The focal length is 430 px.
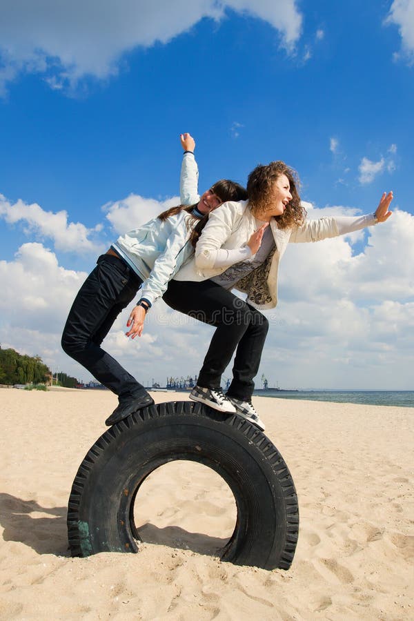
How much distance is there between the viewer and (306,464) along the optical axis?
755 cm

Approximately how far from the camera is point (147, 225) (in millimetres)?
3512

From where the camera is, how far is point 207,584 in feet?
8.47

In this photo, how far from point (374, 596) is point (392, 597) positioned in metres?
0.12

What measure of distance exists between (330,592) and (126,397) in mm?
1821

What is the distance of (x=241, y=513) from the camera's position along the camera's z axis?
2.99 meters

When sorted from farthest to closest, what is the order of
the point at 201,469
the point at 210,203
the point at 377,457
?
the point at 377,457 → the point at 201,469 → the point at 210,203

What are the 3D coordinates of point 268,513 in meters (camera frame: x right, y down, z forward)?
(0.41, 1.36, 2.91)

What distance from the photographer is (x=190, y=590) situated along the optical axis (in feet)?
8.16

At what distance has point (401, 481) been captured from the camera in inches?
248

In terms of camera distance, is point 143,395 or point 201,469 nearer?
point 143,395

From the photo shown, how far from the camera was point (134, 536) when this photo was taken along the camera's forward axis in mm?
3240

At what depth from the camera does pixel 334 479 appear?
20.8 feet

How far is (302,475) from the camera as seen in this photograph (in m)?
6.54

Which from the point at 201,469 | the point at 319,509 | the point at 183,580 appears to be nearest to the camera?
the point at 183,580

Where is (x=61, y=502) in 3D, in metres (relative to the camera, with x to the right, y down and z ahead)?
(-1.61, 2.12, 4.79)

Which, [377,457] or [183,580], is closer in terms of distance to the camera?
[183,580]

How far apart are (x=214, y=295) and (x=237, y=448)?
111 cm

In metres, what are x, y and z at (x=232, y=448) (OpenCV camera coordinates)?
(0.17, 0.95, 2.99)

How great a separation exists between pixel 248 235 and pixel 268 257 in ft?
0.97

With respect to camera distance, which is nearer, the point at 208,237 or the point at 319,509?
the point at 208,237

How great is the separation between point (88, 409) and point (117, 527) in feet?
63.1

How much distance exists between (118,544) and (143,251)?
2111 millimetres
